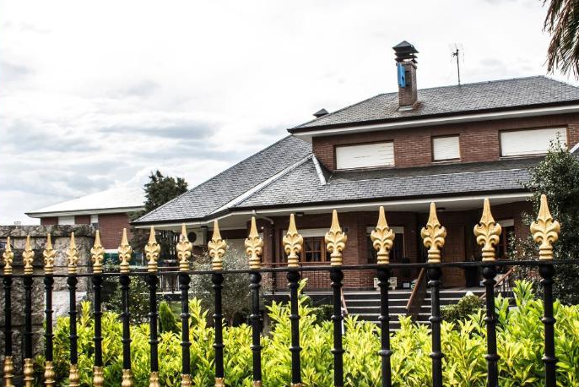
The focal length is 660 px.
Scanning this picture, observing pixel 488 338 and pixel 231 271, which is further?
pixel 231 271

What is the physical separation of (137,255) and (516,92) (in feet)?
60.2

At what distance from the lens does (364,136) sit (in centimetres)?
2433

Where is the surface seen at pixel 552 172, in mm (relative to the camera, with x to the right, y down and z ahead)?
(6332, -499, 15698)

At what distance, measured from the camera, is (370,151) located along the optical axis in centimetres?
2432

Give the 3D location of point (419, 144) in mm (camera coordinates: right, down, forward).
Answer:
(4611, -1753, 23397)

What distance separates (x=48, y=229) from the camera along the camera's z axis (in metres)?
5.79

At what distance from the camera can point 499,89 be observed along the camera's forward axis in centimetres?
2455

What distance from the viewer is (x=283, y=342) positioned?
398 centimetres

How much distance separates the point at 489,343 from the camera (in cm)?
260

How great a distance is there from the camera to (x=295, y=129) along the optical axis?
24.9 metres

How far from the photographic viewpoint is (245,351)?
3914 millimetres

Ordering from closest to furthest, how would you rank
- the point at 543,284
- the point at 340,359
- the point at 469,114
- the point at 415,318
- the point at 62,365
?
the point at 543,284 < the point at 340,359 < the point at 62,365 < the point at 415,318 < the point at 469,114

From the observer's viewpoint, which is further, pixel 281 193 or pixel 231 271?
pixel 281 193

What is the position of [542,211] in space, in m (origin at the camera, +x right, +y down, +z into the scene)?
(1.00, 0.07, 2.58)

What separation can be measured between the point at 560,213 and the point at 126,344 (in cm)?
1376

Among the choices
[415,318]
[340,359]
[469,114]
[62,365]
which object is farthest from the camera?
[469,114]

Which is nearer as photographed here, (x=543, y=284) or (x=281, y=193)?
(x=543, y=284)

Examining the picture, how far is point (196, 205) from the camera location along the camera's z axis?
92.4ft

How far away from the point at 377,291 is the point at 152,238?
56.7ft

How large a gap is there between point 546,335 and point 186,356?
188cm

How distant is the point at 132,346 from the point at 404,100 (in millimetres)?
21747

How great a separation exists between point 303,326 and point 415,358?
92cm
